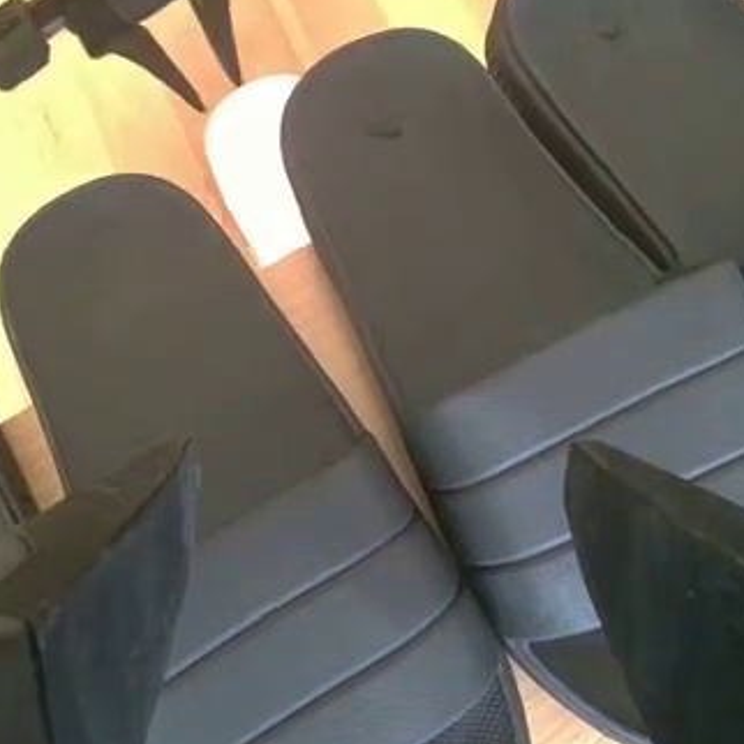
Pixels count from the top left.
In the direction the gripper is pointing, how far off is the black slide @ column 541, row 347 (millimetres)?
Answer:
70mm.
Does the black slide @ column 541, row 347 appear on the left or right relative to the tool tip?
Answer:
Right.
